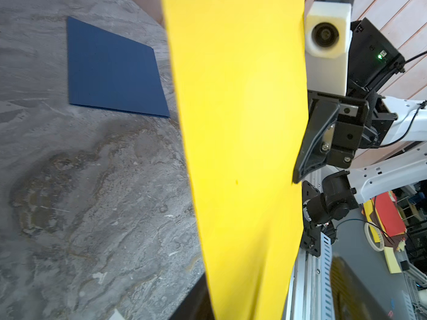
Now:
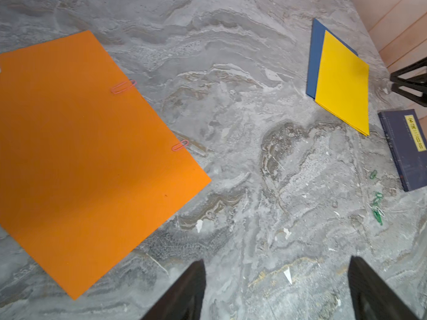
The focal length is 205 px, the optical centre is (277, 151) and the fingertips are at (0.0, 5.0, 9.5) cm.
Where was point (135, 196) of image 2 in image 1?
out of view
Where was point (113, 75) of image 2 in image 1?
out of view
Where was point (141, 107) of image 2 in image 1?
out of view
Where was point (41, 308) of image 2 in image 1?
out of view
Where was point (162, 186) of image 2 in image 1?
out of view
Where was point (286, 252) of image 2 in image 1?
[105, 297]
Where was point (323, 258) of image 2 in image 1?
[164, 268]
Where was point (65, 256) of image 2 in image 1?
out of view
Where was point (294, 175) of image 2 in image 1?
[89, 209]
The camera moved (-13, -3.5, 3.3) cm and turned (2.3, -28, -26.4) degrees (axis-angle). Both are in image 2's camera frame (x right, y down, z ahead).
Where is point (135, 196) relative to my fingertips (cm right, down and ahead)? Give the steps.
Match in image 1: out of view, so can't triangulate
Depth ≈ 21.1 cm
Right of the camera ≈ -14.7 cm
Down from the camera ≈ 4.4 cm
Offset = (right, down, depth) − fingertips = (-14.7, 4.4, 21.1) − (0.0, 5.0, 9.5) = (-14.7, -0.6, 11.6) cm
Between the fingers? no
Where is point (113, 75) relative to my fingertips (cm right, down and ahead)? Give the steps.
Match in image 1: out of view, so can't triangulate
Depth ≈ 23.4 cm
Right of the camera ≈ -18.8 cm
Down from the camera ≈ -8.2 cm
Offset = (right, down, depth) − fingertips = (-18.8, -8.2, 23.4) − (0.0, 5.0, 9.5) = (-18.8, -13.2, 13.9) cm
Between the fingers? no
